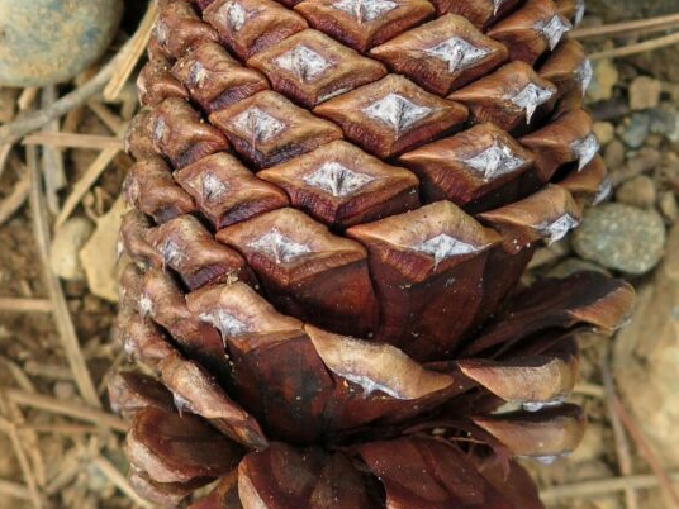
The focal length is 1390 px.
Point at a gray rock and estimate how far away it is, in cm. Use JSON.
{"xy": [621, 238], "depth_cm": 24.1}
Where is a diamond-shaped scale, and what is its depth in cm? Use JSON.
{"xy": [392, 115], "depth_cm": 17.5}
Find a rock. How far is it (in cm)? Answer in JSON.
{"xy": [104, 253], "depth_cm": 24.5}
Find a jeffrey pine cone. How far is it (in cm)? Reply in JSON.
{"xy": [366, 96], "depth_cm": 17.6}
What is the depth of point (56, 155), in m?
0.247
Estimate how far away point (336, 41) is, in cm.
17.8
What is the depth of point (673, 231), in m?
0.245
